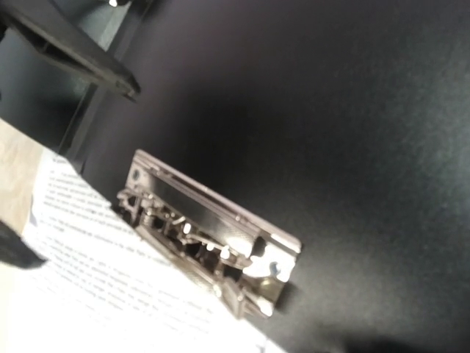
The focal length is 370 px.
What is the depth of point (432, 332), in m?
0.100
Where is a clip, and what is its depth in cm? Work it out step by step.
Location: (210, 235)
Edge pixels: (185, 271), (227, 199)
Span in the image = √((227 − 185)² + (271 − 199)²) = 83 px
True span ≈ 3.3 cm
Distance from the camera = focal length × true span / span in the image = 370 × 3.3 / 83 = 14.7 cm
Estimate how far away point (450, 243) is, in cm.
10.3
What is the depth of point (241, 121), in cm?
15.9
